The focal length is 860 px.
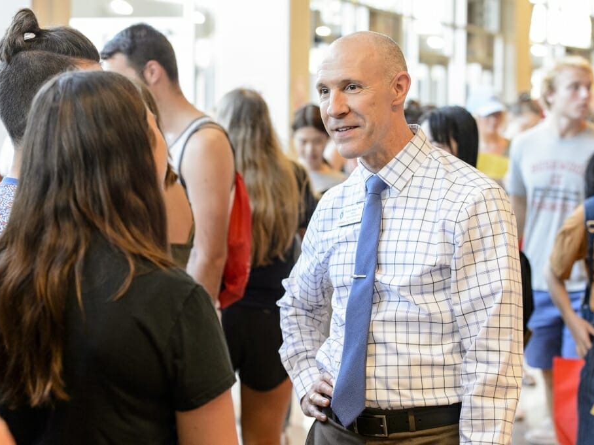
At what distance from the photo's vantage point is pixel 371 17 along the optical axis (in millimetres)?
13900

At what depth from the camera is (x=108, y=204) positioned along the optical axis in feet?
4.77

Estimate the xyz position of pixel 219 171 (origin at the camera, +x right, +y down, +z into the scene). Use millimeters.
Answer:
(-266, -175, 2947)

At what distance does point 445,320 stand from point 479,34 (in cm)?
1575

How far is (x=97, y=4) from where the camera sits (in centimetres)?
729

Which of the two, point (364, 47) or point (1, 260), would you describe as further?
point (364, 47)

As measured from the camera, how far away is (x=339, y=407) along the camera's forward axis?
201cm

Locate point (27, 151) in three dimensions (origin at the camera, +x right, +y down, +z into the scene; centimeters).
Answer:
(-47, -12, 150)

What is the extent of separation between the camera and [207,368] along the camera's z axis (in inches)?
57.7

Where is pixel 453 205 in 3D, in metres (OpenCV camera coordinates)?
(0.35, -0.04, 1.95)

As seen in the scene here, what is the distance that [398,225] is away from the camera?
2.02 meters

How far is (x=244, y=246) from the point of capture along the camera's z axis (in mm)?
3148

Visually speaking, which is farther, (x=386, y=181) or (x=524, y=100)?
(x=524, y=100)

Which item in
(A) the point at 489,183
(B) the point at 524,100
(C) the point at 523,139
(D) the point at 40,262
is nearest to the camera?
(D) the point at 40,262

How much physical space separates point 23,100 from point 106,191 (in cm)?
61

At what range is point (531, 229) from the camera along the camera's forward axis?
4654 millimetres

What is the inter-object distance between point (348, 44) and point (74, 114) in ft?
2.66

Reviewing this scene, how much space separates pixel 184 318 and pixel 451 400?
0.78 m

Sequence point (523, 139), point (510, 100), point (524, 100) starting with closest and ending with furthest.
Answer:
point (523, 139) < point (524, 100) < point (510, 100)

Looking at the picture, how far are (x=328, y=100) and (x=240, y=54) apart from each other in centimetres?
822

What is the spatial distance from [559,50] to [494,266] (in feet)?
59.1

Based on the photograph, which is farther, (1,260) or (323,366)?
(323,366)

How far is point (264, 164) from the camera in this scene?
367 centimetres
